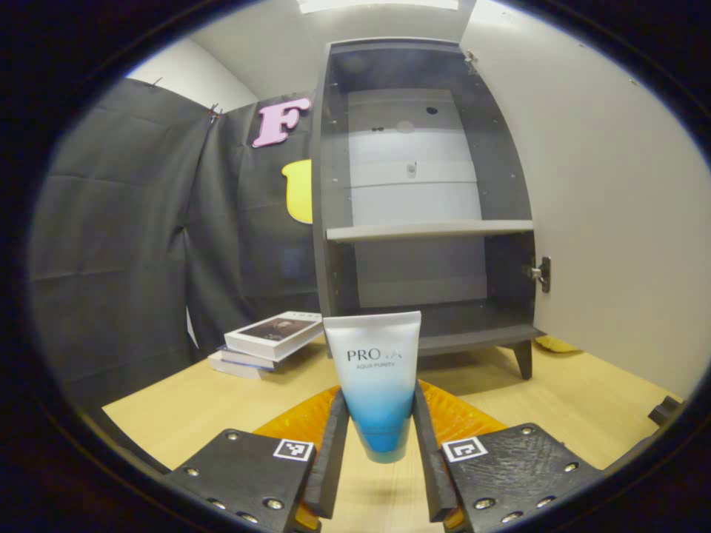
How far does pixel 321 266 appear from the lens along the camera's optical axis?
14.18 inches

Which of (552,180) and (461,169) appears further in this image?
(461,169)

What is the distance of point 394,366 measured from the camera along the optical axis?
11.7 centimetres

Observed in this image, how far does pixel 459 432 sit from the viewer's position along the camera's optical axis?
0.071 meters

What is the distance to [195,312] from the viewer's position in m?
0.909

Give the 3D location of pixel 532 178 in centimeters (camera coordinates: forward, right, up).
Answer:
(27.6, 28.0, 16.4)

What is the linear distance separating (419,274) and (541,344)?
403mm

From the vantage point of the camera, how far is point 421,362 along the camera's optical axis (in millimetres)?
500

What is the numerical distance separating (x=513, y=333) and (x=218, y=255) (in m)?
1.071

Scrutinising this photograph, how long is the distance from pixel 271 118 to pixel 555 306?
1350 millimetres

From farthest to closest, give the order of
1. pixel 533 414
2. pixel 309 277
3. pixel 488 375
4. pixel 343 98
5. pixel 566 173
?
pixel 309 277
pixel 343 98
pixel 488 375
pixel 533 414
pixel 566 173

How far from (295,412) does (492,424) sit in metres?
0.101

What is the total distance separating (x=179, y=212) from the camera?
2.754ft

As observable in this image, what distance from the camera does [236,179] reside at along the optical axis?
92.3 centimetres

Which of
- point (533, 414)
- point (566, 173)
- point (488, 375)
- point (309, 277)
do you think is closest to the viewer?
point (566, 173)

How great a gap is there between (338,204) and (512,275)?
1.332ft

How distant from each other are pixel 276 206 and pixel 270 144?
1.213ft

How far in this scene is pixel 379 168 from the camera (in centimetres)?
62.5

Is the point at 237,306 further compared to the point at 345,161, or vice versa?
the point at 237,306

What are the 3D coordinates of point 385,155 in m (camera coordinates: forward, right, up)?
(0.622, 0.081, 0.373)

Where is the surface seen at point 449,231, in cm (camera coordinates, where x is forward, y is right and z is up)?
(32.5, 13.8, 5.9)

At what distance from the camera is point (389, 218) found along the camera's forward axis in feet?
2.052

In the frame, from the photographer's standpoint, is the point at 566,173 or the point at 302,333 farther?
the point at 302,333
